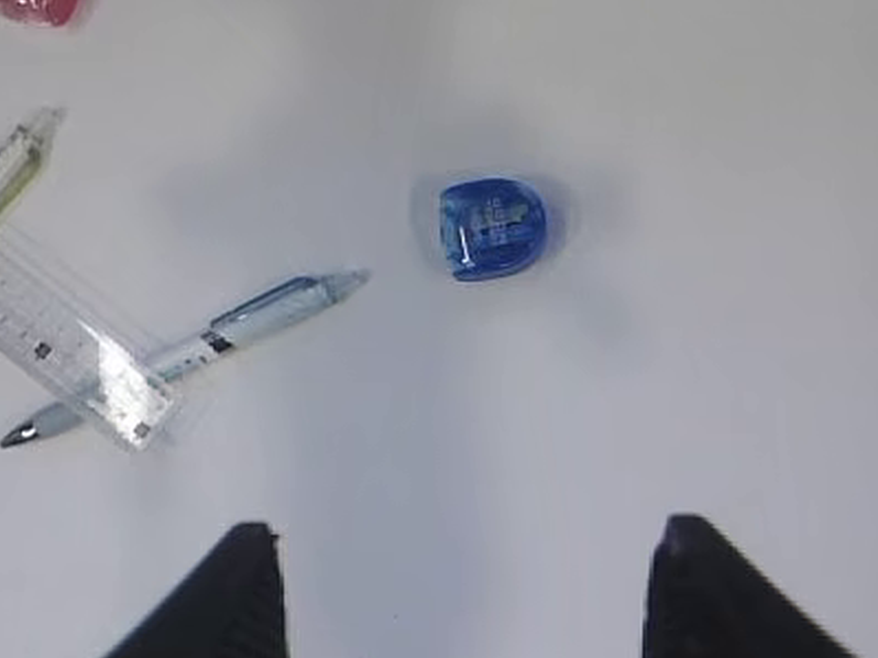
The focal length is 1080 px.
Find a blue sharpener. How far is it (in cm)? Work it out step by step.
Pixel: (491, 227)
Opposite edges: (439, 228), (549, 228)
Span in pixels = 549 - 439 = 110 px
Physical span ≈ 4.1 cm
Depth = focal length × physical span / span in pixels = 1080 × 4.1 / 110 = 40.3 cm
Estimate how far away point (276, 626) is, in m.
0.112
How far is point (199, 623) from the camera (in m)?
0.093
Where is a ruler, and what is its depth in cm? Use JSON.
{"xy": [5, 300], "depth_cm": 42.8}
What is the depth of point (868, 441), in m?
0.399
